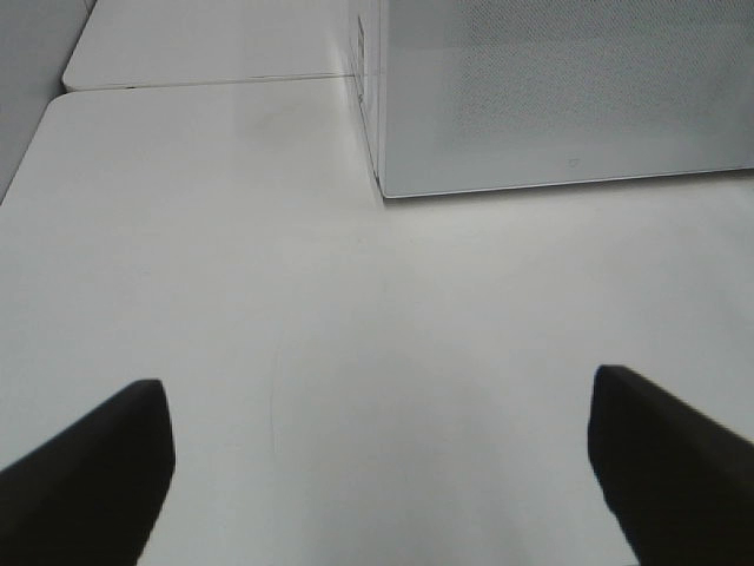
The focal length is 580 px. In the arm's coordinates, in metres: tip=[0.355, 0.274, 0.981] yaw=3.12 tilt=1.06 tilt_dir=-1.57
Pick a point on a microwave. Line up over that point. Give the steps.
Microwave: at (485, 94)
Going straight down, the gripper lands: below the picture
Gap right in the picture ≈ 0.087 m
Gap up in the picture ≈ 0.341 m
Picture right, in the arm's axes = (cos(yaw), sin(yaw)) = (cos(3.12), sin(3.12)) = (-1.000, 0.022)
Picture up, in the arm's axes = (-sin(yaw), cos(yaw)) = (-0.022, -1.000)
Move = gap right · picture right + gap up · picture up = 0.087 · (-1.000, 0.022) + 0.341 · (-0.022, -1.000) = (-0.095, -0.339) m
Target = tip + move = (0.355, 0.274) + (-0.095, -0.339) = (0.260, -0.065) m
Length of the move = √((-0.095)² + (-0.339)²) = 0.352 m
Lined up to begin with (within 0.02 m)? 0.352 ≥ 0.02, so no
